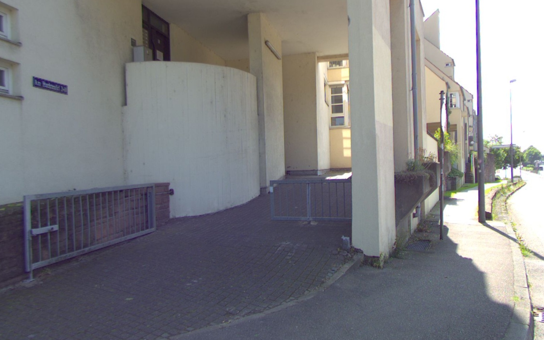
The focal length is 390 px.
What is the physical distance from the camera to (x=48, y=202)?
15.9 ft

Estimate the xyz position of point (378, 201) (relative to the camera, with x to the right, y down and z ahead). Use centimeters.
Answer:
(150, 42, 544)

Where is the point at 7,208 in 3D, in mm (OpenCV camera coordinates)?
(-2957, 414, 4335)

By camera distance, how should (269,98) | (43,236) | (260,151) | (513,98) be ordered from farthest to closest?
1. (513,98)
2. (269,98)
3. (260,151)
4. (43,236)

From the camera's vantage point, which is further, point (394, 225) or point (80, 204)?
point (394, 225)

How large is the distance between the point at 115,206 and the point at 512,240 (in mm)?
7749

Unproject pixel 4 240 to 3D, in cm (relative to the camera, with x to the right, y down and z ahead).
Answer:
(-294, 75, 427)

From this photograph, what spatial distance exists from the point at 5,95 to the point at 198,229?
3.51 m

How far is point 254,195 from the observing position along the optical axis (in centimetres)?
923

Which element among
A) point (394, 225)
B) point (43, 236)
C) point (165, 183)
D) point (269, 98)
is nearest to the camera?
point (43, 236)

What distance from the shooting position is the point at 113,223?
607 cm

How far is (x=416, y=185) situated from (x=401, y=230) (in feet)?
2.90

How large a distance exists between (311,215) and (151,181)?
3431 millimetres

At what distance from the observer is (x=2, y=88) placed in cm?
557

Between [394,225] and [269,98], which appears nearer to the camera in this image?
[394,225]

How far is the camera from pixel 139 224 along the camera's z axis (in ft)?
22.5

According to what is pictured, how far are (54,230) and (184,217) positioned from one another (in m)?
3.21

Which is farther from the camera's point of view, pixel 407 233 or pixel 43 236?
pixel 407 233

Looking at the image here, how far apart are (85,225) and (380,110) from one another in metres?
4.56

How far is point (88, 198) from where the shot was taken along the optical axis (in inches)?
217

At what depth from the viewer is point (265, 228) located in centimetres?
671

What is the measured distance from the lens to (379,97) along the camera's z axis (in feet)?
18.6

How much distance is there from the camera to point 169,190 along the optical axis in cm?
795
